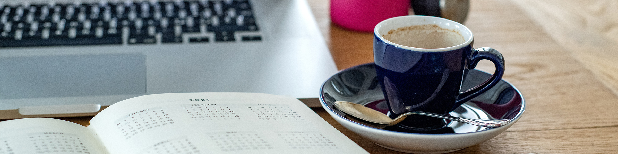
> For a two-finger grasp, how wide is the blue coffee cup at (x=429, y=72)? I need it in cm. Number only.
8.0
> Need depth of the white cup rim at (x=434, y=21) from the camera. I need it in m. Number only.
0.409
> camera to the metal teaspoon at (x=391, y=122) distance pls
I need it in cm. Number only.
39.4
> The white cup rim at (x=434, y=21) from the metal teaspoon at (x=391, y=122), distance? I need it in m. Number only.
0.075
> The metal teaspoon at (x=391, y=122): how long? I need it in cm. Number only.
11.6
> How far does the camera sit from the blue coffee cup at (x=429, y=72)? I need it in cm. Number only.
37.1
